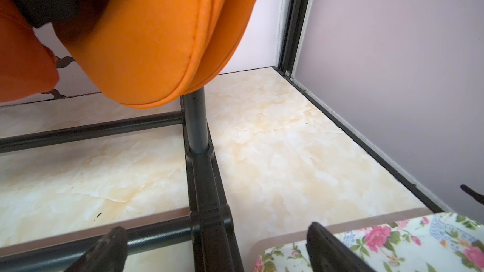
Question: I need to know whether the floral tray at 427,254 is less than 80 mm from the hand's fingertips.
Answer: No

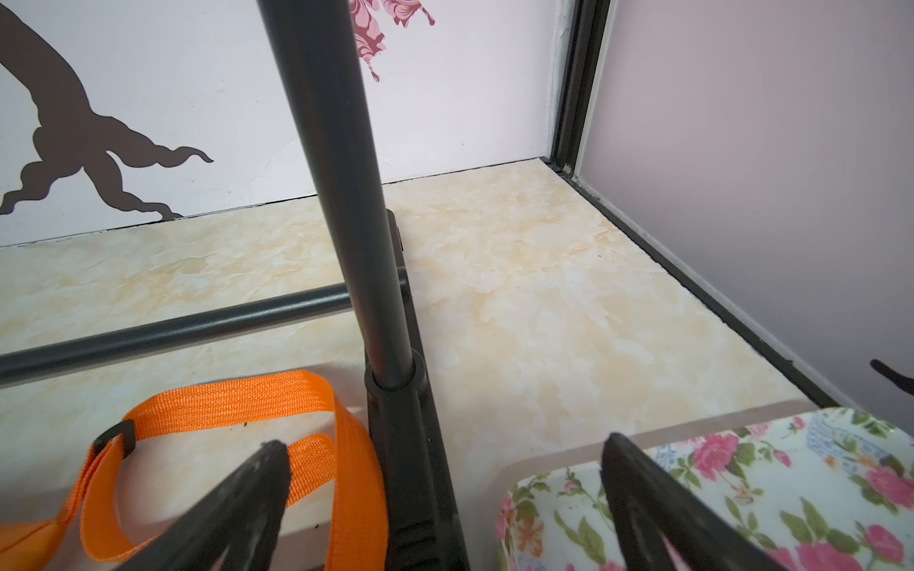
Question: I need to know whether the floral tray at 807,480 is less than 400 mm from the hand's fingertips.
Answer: Yes

